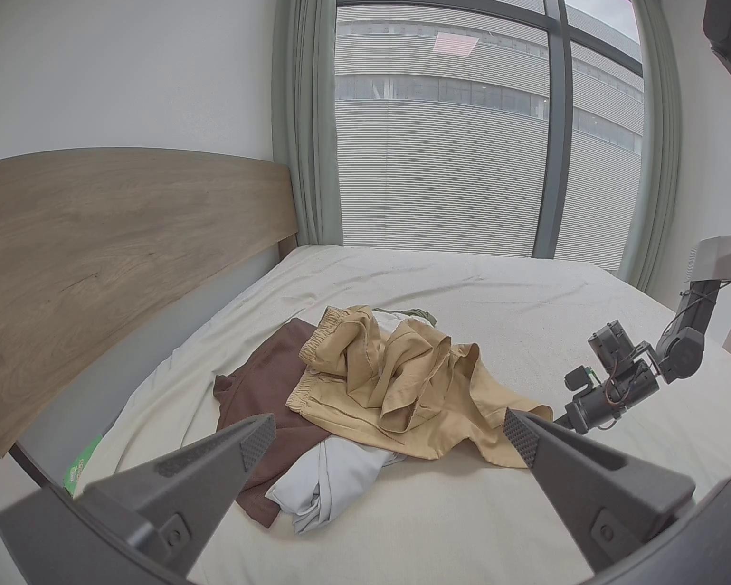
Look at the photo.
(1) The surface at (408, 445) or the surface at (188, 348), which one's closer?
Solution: The closer one is the surface at (408, 445).
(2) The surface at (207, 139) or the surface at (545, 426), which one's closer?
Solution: The closer one is the surface at (545, 426).
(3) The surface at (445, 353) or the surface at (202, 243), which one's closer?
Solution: The closer one is the surface at (445, 353).
